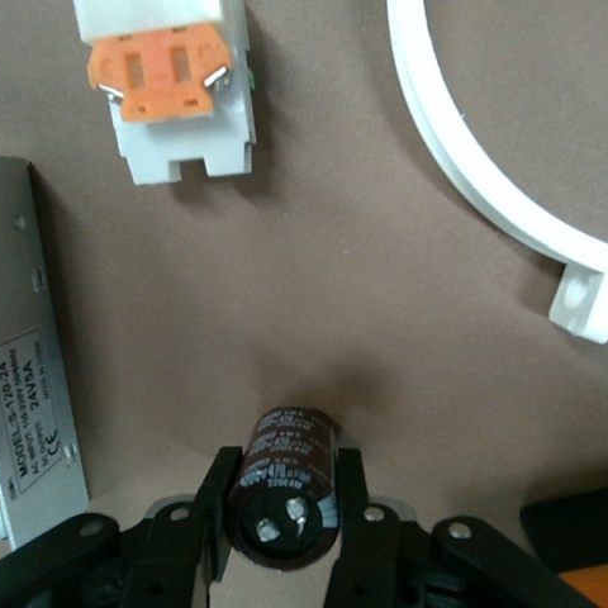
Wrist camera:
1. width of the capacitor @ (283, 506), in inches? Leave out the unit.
1.0
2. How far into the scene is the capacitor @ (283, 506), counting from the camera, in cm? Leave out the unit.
12.4
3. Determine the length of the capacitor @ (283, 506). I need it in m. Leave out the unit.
0.048
